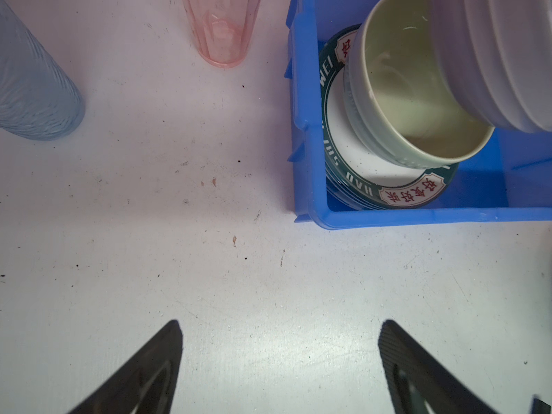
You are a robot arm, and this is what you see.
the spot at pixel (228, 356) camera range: 23.9cm
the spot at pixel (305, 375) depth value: 25.4cm
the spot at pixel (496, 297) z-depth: 32.0cm
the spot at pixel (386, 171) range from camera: 26.1cm
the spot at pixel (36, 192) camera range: 21.9cm
